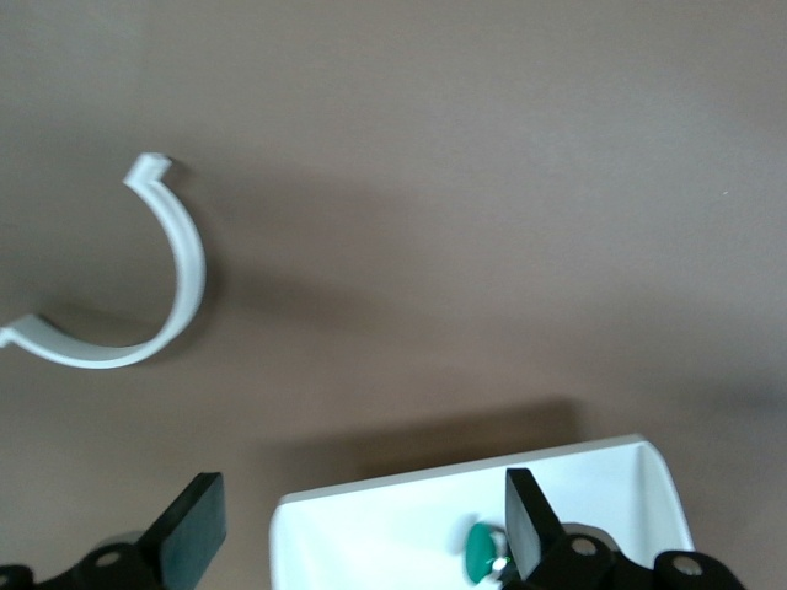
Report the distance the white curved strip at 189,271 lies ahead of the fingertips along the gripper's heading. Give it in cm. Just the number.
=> 18.7
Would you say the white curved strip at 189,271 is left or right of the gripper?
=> left
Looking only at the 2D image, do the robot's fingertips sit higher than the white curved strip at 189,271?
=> no
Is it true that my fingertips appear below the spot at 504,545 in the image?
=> no
